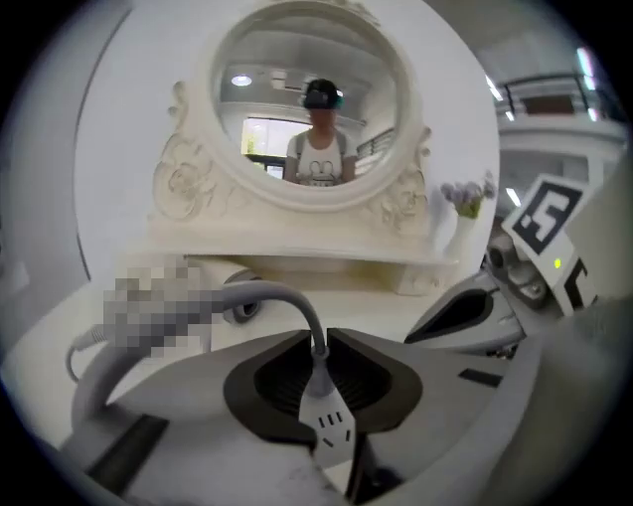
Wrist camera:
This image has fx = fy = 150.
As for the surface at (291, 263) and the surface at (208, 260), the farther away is the surface at (291, 263).
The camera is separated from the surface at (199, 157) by 217 mm.
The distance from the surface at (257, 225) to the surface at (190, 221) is 148 mm.
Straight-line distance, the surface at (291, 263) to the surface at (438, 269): 332 mm.
